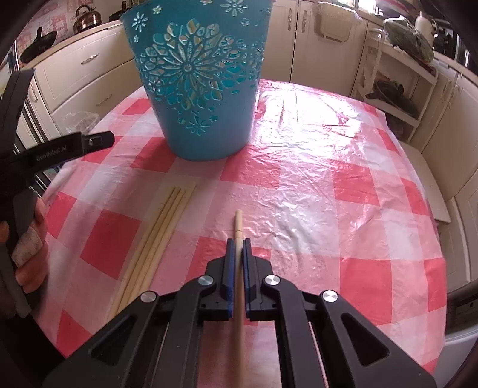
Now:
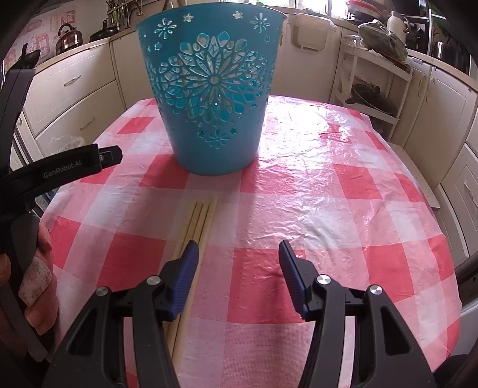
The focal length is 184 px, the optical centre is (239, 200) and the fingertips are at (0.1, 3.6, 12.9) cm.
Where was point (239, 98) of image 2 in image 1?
[216, 84]
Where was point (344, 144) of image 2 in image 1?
[348, 139]
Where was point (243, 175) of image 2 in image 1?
[227, 163]
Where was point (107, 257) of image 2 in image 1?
[92, 232]
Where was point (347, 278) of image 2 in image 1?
[312, 289]
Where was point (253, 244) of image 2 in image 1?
[218, 235]
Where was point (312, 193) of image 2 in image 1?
[296, 188]
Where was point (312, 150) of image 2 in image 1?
[310, 142]
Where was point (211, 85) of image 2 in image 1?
[185, 73]
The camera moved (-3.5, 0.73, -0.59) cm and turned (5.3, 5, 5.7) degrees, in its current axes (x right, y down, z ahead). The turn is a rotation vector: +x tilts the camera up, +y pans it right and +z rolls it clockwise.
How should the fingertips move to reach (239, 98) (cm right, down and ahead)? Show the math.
Same point in image 1: (216, 84)
Lens distortion: too large to triangulate
Estimated depth ≈ 12.7 cm
Right of the camera ≈ 0.1 cm
Down from the camera ≈ -7.9 cm
Offset = (right, down, depth) − fingertips = (0.1, -7.9, 12.7) − (0.1, 3.6, 12.9) = (0.0, -11.5, -0.2) cm
Would the fingertips close on that exact spot? no
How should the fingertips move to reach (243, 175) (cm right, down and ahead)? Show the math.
Same point in image 1: (227, 163)
Lens distortion: small
With the camera's turn undone = (227, 163) rotated by (-5.3, -5, -5.7) degrees = (208, 182)
Disparity in x = 208 − 243 = -35 px
Pixels from centre = 208 − 239 = -31 px
Depth = (focal length × move right − pixels from centre × move ahead) ÷ disparity = (184 × (-3.5) − (-31) × (-0.59)) ÷ (-35) = (-644 − 18.29) ÷ (-35) = -662.29 ÷ (-35) = 18.9 cm
Right of the camera = (x − centre x) × depth ÷ focal length = (243 − 239) × 18.9 ÷ 184 = 0.4 cm
Down from the camera = (y − centre y) × depth ÷ focal length = (175 − 200) × 18.9 ÷ 184 = -2.6 cm
Offset = (right, down, depth) − fingertips = (0.4, -2.6, 18.9) − (0.1, 3.6, 12.9) = (0.3, -6.2, 6.0) cm
Would the fingertips close on that exact spot? no
